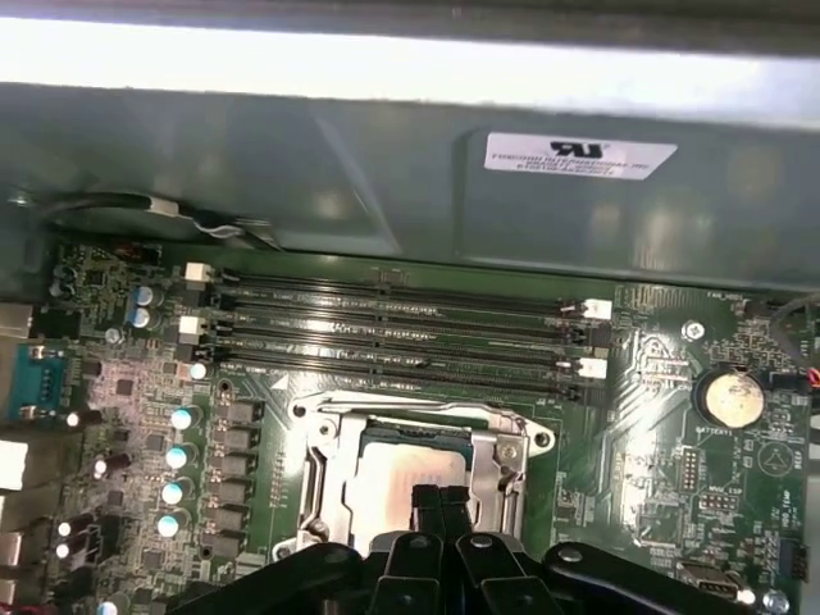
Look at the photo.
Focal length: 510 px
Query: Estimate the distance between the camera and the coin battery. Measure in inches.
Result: 7.1
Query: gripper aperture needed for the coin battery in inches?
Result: 0.9
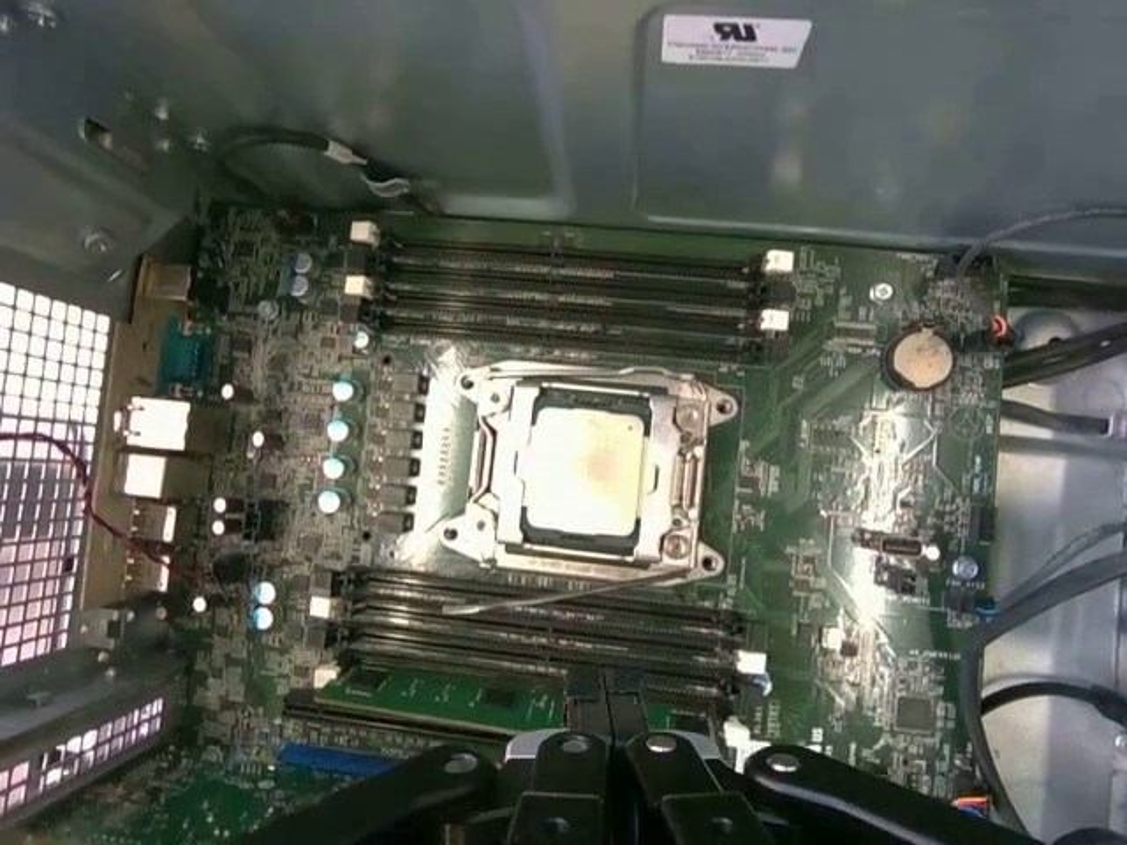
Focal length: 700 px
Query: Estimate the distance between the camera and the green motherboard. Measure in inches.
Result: 9.7
